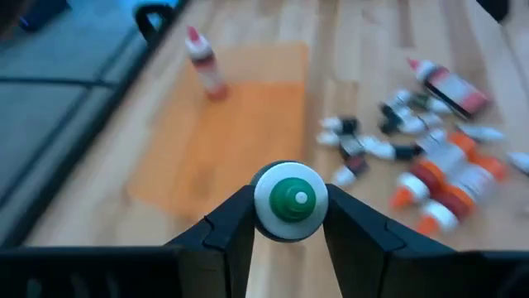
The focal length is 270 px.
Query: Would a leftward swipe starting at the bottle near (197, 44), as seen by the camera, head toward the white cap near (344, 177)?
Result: no
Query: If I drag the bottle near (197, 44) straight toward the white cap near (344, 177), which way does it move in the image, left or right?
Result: right
